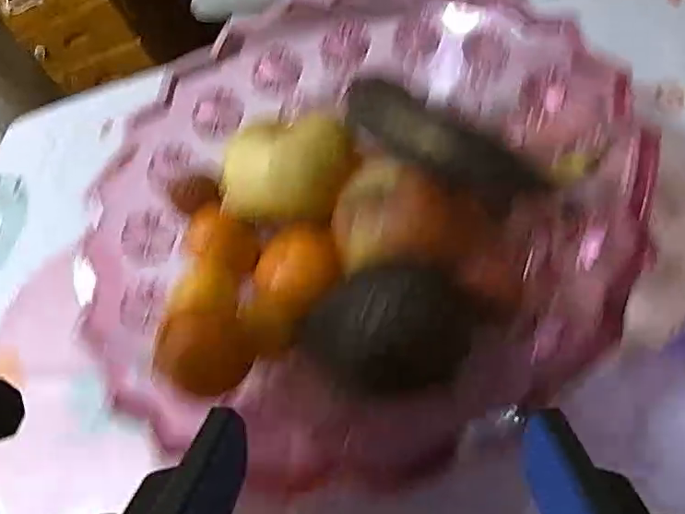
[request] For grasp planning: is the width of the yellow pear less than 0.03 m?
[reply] No
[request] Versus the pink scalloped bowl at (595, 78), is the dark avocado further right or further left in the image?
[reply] left
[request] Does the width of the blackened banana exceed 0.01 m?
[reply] Yes
